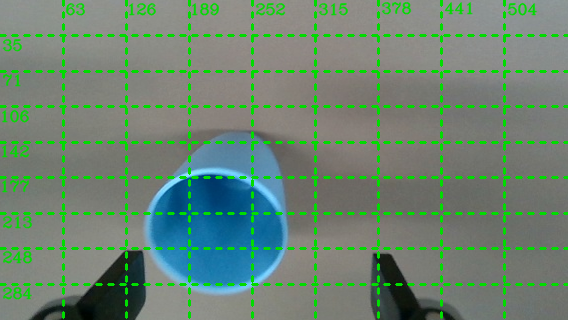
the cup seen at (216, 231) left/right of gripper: left
